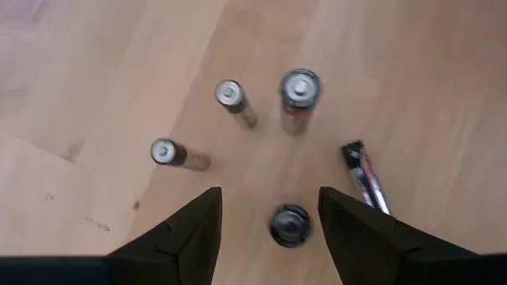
[INFO] sideways alignment to the upright battery (inches): right by 0.1
